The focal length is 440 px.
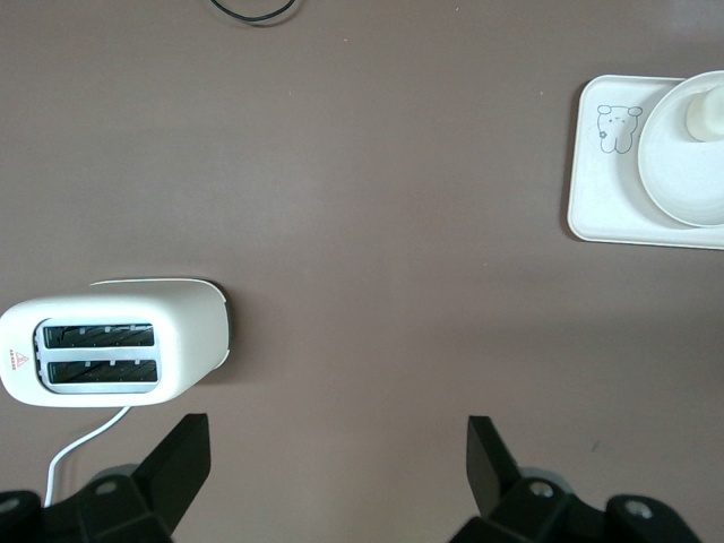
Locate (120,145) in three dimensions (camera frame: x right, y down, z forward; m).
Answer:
(-0.351, -0.188, 0.622)

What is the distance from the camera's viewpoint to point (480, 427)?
0.141 m

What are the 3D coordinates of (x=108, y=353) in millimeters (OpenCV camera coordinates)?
(-295, 88, 499)

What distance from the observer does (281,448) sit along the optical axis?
658 mm

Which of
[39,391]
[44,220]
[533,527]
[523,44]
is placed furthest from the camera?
[44,220]

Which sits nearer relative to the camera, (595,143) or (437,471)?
(595,143)

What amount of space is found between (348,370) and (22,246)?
1.697 feet

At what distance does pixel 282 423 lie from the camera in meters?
0.655

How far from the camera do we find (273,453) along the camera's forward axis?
66.0 cm

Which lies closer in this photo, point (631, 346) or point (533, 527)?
point (533, 527)

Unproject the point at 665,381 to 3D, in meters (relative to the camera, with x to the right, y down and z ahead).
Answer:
(0.432, 0.152, 0.626)

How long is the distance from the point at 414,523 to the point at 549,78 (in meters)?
0.671

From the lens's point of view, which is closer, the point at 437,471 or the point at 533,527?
the point at 533,527

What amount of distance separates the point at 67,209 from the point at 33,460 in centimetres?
39.4

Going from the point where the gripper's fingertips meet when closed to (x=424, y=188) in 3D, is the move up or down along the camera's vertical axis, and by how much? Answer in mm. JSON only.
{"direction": "up", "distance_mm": 185}

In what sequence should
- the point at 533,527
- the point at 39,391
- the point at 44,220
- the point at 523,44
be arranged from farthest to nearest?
1. the point at 44,220
2. the point at 523,44
3. the point at 39,391
4. the point at 533,527

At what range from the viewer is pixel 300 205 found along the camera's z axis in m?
0.621

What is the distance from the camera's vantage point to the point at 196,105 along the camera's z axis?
2.011 ft

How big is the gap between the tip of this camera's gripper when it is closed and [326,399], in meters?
0.501

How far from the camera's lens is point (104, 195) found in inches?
24.82

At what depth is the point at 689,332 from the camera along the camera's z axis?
617 mm

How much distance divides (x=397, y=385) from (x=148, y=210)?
1.446ft

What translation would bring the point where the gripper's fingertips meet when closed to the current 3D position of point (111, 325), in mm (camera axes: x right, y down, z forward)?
(-274, -8, 322)

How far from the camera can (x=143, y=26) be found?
1.985ft

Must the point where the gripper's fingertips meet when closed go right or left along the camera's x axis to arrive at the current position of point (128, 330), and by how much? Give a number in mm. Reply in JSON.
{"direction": "left", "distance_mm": 260}

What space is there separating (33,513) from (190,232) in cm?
57.5

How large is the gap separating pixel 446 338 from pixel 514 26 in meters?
0.438
